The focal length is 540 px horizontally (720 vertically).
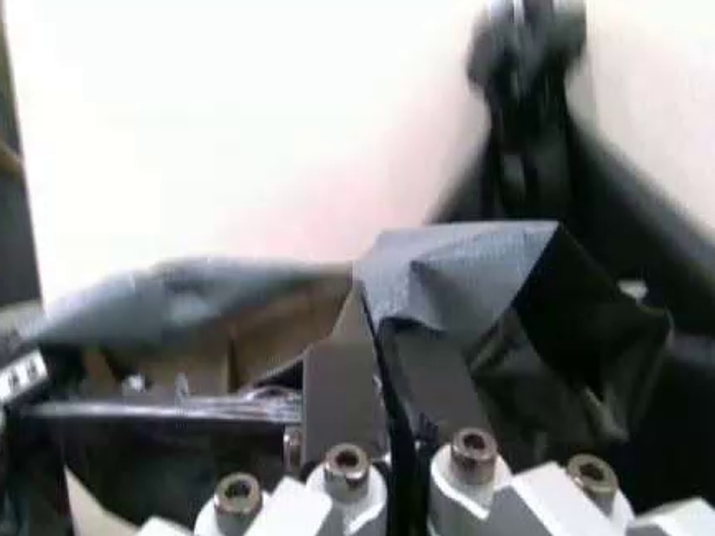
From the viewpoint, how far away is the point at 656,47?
0.413m

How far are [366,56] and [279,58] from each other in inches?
3.54

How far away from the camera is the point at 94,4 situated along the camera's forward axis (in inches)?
23.81

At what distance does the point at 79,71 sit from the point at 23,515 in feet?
1.391

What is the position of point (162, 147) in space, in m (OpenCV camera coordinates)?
(-0.215, -0.099, 0.579)

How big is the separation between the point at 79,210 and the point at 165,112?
0.513 ft

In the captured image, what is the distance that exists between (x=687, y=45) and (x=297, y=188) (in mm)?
320

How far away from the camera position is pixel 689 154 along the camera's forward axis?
0.408 m

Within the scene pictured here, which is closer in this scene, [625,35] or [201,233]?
[625,35]

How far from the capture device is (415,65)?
47.3 cm

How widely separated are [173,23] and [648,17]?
436mm

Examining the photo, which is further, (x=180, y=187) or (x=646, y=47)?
(x=180, y=187)

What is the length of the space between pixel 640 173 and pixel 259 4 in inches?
13.90

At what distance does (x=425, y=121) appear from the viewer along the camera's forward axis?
0.472 metres

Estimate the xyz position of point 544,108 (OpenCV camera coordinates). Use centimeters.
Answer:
(13.8, -8.8, 41.8)

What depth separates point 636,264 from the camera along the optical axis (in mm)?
374

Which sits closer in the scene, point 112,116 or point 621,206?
point 621,206

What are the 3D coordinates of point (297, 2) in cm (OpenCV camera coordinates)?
(-5.8, -18.6, 51.2)

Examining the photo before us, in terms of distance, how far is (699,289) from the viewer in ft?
1.149

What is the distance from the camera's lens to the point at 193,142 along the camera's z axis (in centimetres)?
56.3

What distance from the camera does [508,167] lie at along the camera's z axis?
42.0cm
